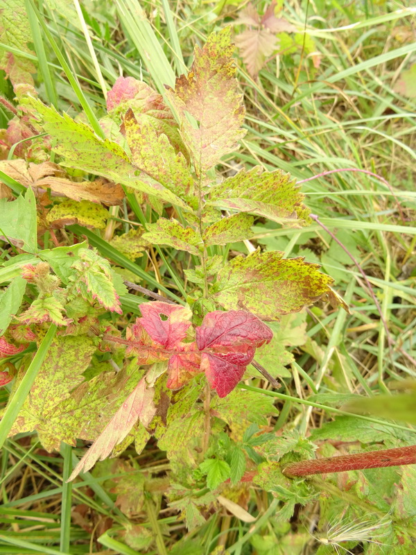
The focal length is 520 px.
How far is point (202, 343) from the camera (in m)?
0.173
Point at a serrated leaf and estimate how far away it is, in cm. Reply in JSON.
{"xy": [96, 153], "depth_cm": 18.8}
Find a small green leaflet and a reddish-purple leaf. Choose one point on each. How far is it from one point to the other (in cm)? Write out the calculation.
Small green leaflet: at (210, 103), depth ≈ 18.6 cm
Reddish-purple leaf: at (120, 426), depth ≈ 17.6 cm
Gap across the image ≈ 11.7 cm
Depth gap = 18.6 − 17.6 = 1.0 cm
Total distance = √(gap across the image² + depth gap²) = √(11.7² + 1.0²) = 11.7 cm
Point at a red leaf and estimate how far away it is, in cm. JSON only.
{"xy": [202, 354], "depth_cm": 17.3}
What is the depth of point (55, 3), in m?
0.242
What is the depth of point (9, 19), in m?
0.241
